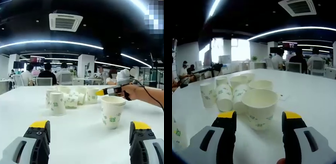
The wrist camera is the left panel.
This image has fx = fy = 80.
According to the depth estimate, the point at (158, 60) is 3.44 m from the camera.
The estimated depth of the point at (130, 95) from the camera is 0.33 m.
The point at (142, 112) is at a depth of 0.27 m.
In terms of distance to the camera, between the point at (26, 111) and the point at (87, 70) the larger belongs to the point at (87, 70).
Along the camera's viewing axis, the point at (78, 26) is 2.37 m out.
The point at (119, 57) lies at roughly 4.80 m from the camera.
